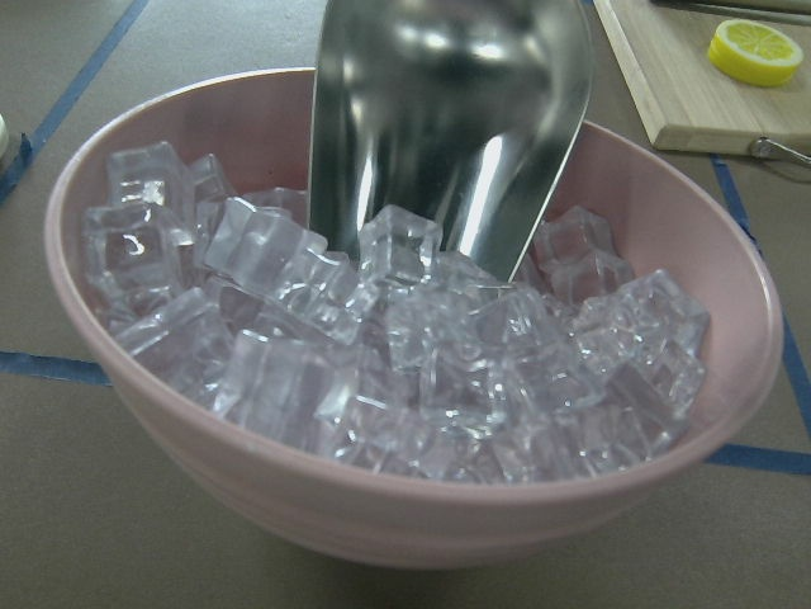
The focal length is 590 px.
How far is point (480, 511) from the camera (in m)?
0.11
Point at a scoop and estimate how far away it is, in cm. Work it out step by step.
Position in the image: (449, 102)
Edges: (313, 124), (573, 141)
Apparent size = √((573 - 313)² + (141 - 124)²) = 261 px
Real size ≈ 9.6 cm
Depth = focal length · real size / apparent size = 590 · 9.6 / 261 = 21.7 cm
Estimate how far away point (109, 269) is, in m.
0.16
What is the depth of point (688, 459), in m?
0.13
